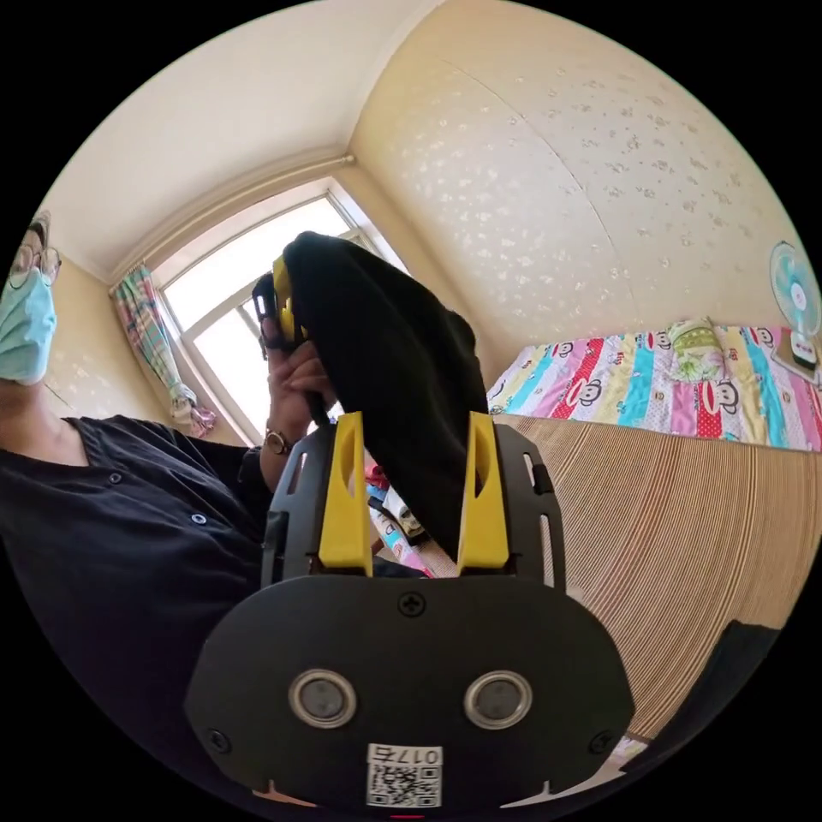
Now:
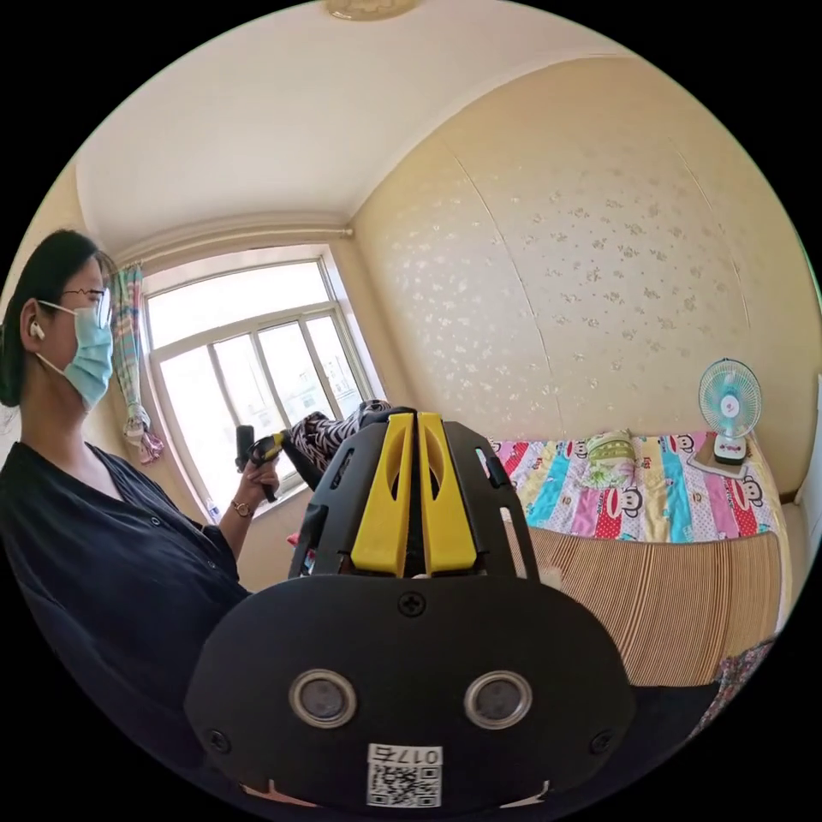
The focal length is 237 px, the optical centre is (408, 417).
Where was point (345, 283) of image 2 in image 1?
[362, 207]
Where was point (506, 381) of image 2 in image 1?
[567, 269]
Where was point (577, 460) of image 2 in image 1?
[661, 351]
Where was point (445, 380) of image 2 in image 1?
[498, 281]
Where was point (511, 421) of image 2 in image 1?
[581, 315]
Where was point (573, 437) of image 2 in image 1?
[651, 327]
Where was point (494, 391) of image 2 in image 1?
[556, 283]
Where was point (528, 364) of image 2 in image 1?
[589, 245]
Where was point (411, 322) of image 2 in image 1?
[445, 227]
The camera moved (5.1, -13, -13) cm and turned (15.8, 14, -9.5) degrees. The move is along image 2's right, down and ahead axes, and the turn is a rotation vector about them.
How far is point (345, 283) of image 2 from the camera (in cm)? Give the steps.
In image 1: (362, 207)
Lens distortion: too large to triangulate
Depth ≈ 195.0 cm
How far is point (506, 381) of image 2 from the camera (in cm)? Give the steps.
In image 1: (567, 269)
Lens distortion: too large to triangulate
Depth ≈ 155.0 cm
